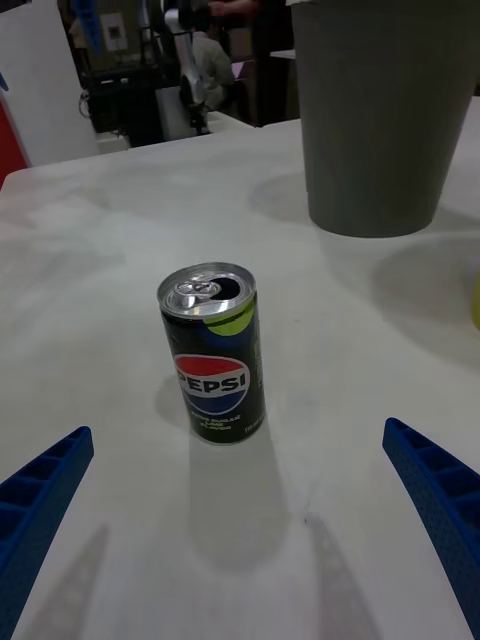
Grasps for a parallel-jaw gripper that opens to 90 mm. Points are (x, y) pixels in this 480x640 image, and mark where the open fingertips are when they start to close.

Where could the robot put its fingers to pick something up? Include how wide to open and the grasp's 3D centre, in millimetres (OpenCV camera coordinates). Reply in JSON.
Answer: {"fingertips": [[148, 342], [278, 322]], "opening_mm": 74, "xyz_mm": [-13, 5, 223]}

